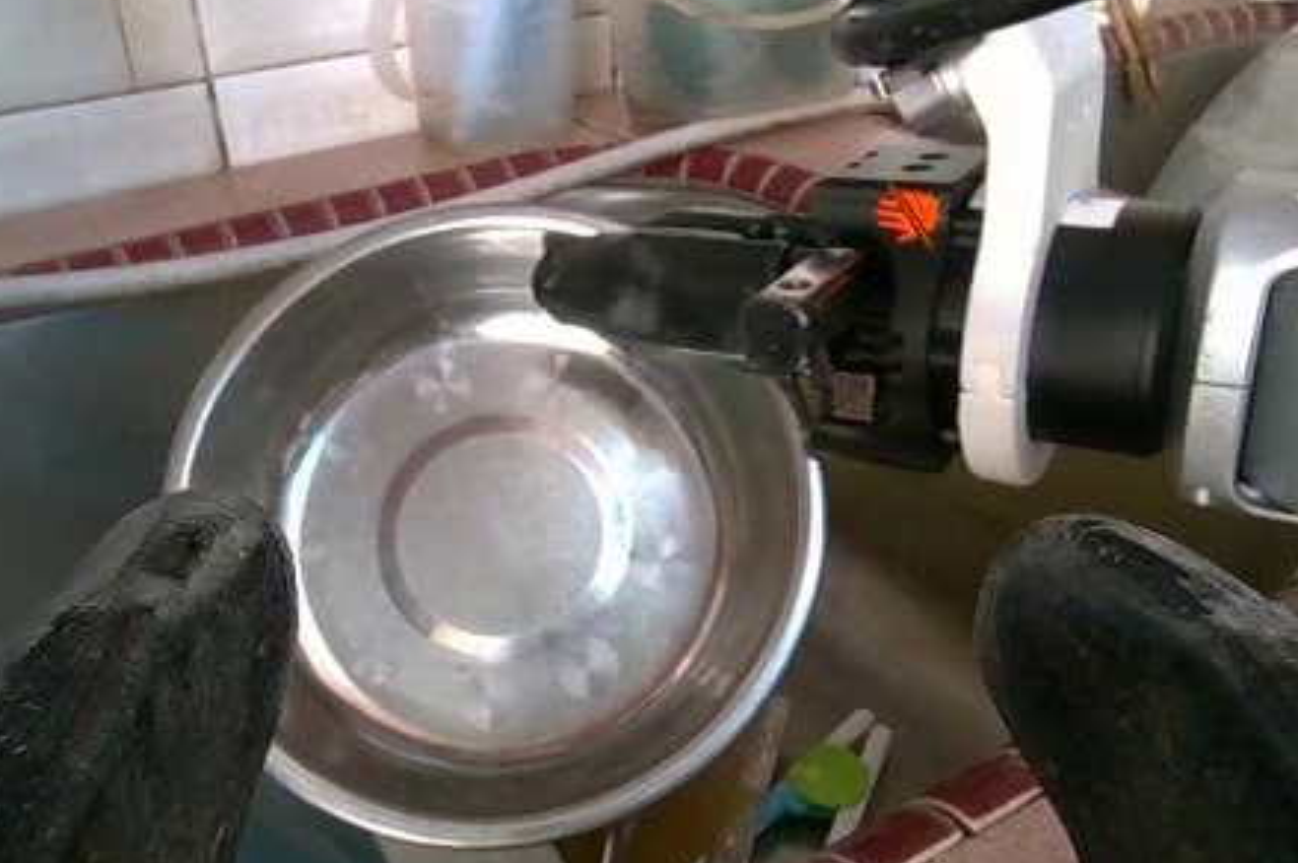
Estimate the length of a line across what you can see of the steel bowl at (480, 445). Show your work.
True size ≈ 14.4 cm
Edges: (399, 221), (615, 819)
Size in the image = √((615 − 399)² + (819 − 221)²) = 636 px
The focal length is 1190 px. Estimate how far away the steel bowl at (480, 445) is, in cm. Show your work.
Distance = focal length × true size / size in the image = 1190 × 14.4 / 636 = 26.9 cm
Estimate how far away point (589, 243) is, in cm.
26.5
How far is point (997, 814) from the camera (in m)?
0.18
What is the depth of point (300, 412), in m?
0.29
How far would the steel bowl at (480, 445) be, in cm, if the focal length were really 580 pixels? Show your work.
Distance = focal length × true size / size in the image = 580 × 14.4 / 636 = 13.1 cm
